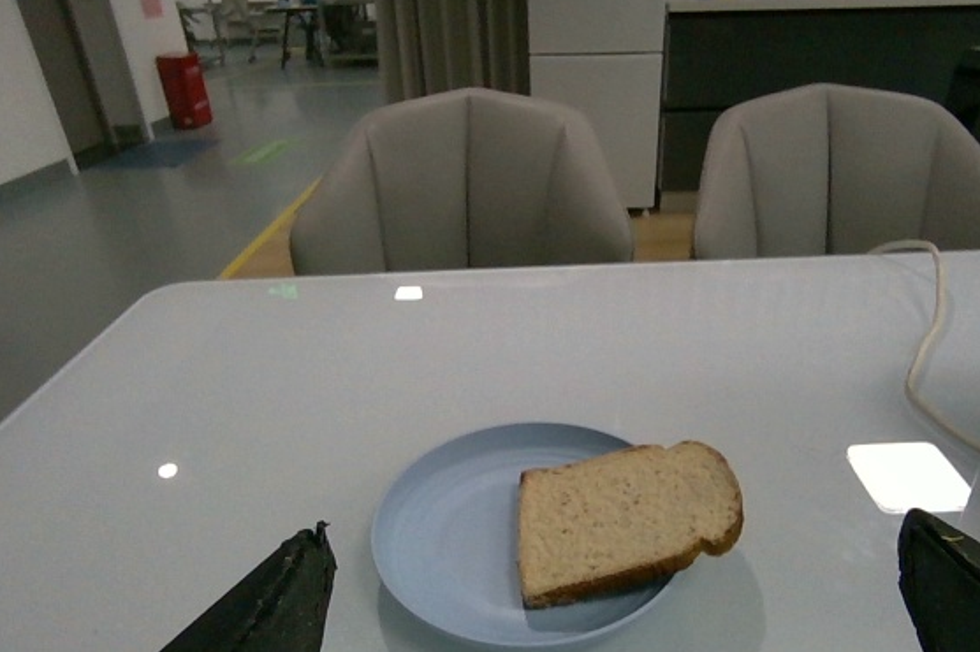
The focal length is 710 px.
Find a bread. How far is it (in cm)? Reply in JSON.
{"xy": [620, 515], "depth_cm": 42.0}
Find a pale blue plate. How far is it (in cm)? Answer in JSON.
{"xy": [447, 538], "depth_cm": 45.0}
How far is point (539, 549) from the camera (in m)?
0.41
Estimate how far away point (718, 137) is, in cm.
99.6
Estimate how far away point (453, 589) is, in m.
0.41
